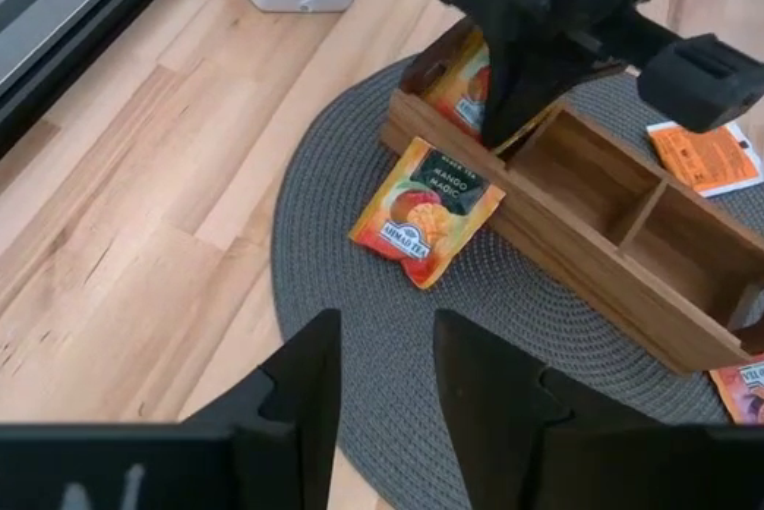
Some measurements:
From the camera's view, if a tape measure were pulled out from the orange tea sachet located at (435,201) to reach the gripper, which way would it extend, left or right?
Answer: Left.
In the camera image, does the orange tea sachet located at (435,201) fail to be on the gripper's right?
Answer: No.
